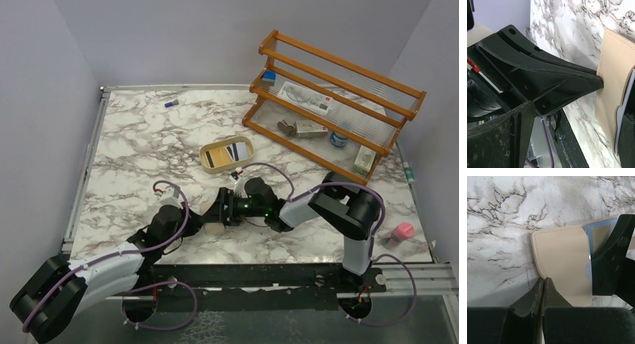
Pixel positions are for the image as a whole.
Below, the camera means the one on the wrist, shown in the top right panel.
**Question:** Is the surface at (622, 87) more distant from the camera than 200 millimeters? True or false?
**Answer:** false

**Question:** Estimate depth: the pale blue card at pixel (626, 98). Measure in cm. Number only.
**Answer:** 10.8

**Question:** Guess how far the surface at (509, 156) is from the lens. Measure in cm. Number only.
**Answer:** 10.1

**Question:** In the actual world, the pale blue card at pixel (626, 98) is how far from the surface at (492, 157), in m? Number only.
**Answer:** 0.094

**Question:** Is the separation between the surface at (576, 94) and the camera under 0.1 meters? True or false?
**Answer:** false

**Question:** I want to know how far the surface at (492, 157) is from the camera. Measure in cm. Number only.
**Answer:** 8.3

